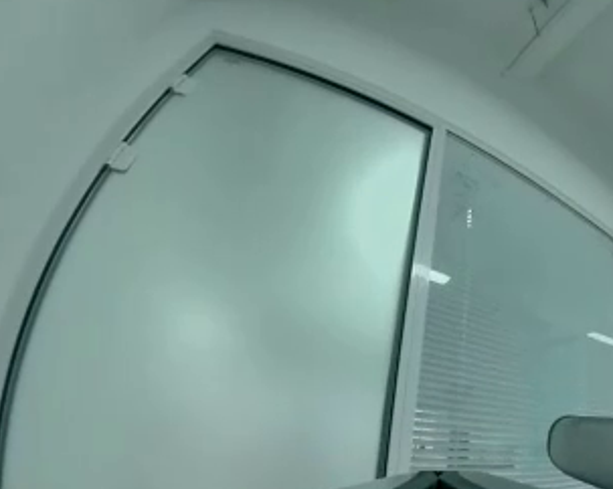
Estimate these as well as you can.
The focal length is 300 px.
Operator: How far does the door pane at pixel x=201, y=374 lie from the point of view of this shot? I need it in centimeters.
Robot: about 66.6 cm
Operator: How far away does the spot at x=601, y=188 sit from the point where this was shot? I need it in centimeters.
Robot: about 136.9 cm
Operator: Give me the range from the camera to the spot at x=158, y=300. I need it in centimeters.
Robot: about 73.5 cm
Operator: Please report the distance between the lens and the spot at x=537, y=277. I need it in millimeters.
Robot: about 923 mm
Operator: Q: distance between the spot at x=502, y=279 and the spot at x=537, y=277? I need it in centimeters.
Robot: about 19.4 cm
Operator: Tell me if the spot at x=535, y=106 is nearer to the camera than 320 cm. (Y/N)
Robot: Y
